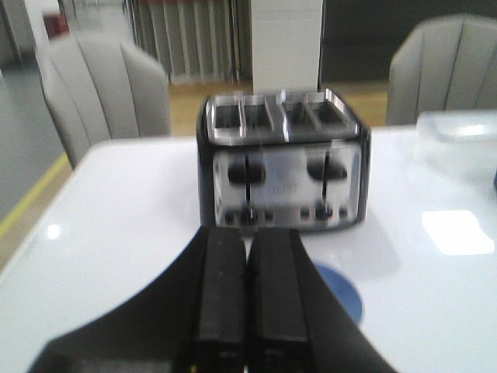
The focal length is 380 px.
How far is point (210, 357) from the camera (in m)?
0.071
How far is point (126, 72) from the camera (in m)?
1.583
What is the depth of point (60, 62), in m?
1.411
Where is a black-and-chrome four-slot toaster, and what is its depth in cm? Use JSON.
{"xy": [283, 155], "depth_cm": 53.1}
